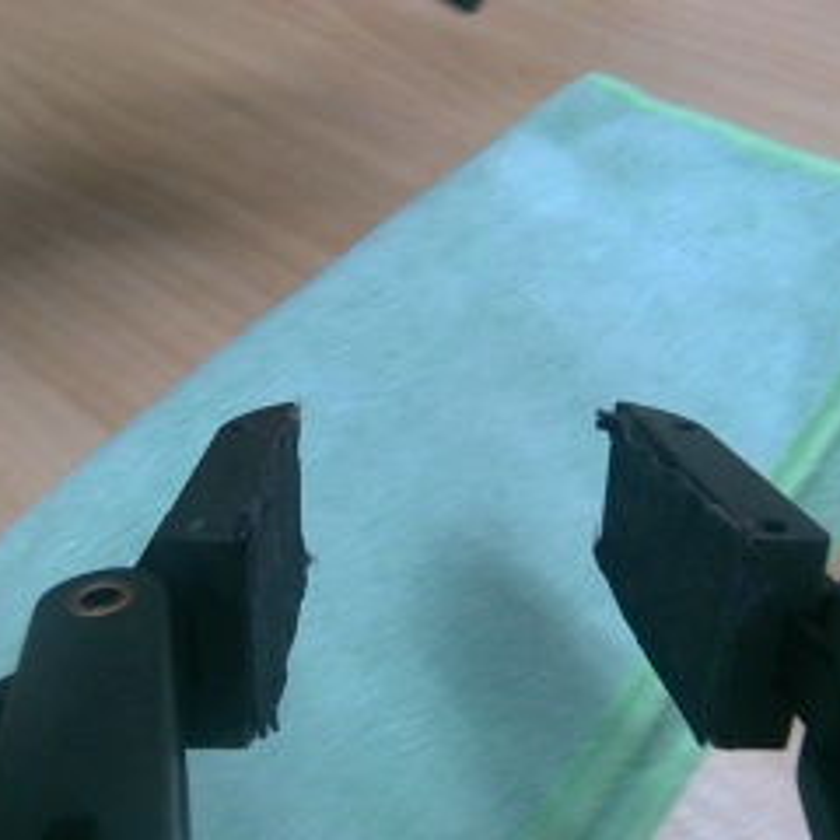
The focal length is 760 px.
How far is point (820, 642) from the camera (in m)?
0.068
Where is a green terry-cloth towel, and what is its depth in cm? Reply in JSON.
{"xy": [652, 260], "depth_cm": 19.5}
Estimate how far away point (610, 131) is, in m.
0.229
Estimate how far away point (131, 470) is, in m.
0.169
